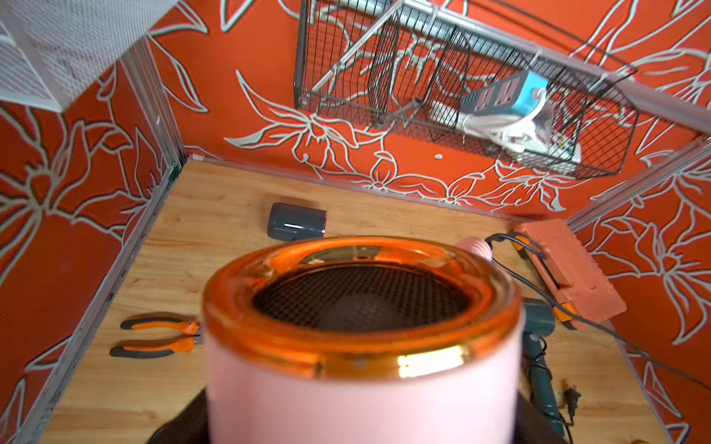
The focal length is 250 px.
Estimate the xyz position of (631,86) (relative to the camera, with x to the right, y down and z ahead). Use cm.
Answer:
(50.5, -22.3, 46.0)

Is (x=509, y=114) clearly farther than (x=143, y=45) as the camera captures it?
No

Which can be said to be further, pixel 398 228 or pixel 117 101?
pixel 398 228

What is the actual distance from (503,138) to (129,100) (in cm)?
60.4

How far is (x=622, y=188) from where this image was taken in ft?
2.35

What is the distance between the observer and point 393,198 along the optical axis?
0.69 m

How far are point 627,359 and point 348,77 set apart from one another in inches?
35.94

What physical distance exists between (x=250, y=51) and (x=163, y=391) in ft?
1.68

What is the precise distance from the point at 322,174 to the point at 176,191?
1.044ft

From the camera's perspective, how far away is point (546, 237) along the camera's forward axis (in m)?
0.69

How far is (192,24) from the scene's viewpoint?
390 millimetres

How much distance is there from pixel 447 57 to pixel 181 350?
2.064ft

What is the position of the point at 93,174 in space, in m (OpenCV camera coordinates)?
(-0.408, -0.057, 0.381)

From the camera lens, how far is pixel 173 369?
14.73 inches

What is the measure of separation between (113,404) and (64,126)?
13.99 inches

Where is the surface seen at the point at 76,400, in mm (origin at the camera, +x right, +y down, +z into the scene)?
(-381, 233, 334)

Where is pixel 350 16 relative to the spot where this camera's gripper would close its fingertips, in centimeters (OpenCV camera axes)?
(-1.5, -34.0, 29.2)

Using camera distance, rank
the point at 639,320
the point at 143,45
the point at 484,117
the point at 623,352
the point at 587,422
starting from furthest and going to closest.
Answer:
the point at 639,320 → the point at 623,352 → the point at 587,422 → the point at 143,45 → the point at 484,117

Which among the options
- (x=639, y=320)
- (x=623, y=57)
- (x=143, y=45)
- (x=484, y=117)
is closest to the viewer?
(x=484, y=117)

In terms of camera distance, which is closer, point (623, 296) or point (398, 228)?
point (398, 228)

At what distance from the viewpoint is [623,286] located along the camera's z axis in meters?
0.71

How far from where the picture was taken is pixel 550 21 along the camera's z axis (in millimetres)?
398

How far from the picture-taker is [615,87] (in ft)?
1.48

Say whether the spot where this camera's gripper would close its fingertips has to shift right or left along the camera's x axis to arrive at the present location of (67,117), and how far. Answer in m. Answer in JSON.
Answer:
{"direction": "left", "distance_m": 0.386}

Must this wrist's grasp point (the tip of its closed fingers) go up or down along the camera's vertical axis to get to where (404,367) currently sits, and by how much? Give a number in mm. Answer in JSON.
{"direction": "up", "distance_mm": 22}

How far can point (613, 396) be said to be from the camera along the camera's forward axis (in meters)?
0.56

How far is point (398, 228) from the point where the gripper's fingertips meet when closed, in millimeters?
545
